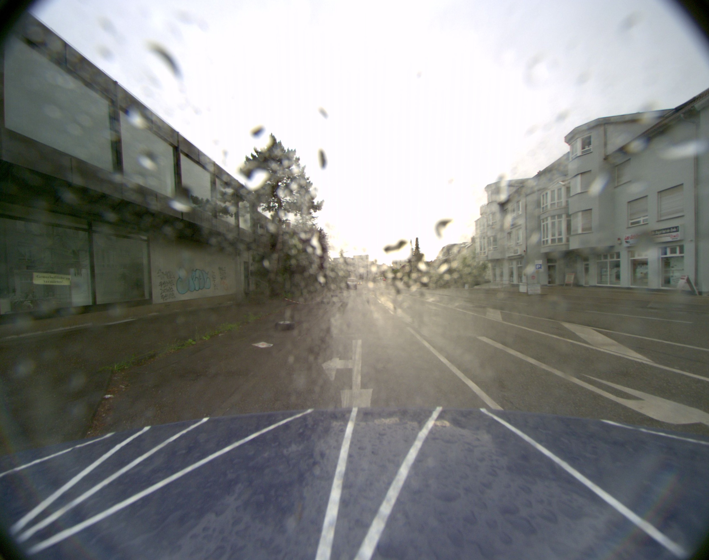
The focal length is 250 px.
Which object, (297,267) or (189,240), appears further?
(297,267)

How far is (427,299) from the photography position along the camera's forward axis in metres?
19.3

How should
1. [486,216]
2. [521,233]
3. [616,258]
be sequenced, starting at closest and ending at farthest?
[616,258] → [521,233] → [486,216]

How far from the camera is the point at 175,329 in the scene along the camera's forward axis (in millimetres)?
8061

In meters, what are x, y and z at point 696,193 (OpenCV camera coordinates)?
(17.10, -4.47, 12.49)

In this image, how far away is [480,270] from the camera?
126 ft

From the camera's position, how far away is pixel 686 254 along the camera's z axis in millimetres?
13119

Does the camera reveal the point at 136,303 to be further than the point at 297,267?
No

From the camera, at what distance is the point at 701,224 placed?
40.8 feet

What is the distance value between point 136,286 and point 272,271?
12.2m

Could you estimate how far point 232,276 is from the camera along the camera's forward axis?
16578 mm

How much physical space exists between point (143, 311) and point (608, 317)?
1735 cm

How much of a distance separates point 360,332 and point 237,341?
11.8 ft

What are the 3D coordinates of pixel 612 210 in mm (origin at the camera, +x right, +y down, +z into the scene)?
(18079, -5102, 17521)

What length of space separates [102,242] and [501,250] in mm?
33171

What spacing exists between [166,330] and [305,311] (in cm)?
649

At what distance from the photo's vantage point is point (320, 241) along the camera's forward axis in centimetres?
2892

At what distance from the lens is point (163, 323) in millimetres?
8768

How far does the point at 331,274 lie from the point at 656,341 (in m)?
41.4

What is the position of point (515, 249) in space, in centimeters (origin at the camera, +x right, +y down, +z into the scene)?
(1677, -353, 2620)

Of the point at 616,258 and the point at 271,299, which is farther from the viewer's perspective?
the point at 616,258

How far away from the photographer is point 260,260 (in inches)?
849

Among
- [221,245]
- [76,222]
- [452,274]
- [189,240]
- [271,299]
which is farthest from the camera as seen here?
[452,274]
